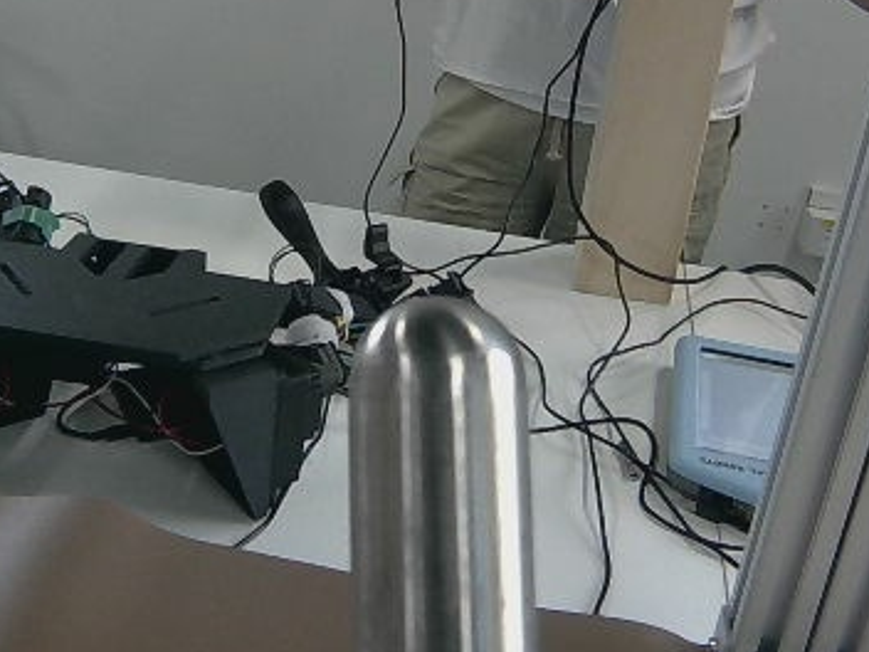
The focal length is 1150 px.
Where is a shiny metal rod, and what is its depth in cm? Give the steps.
Location: (443, 519)
Edges: (351, 538), (529, 532)
Size in pixels = √((529 - 351)² + (538 - 532)²) = 178 px
Actual size ≈ 2.0 cm
Distance = focal length · actual size / size in pixels = 1150 · 2.0 / 178 = 12.9 cm
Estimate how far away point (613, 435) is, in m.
0.900
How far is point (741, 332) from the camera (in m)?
1.076
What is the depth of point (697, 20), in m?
1.014
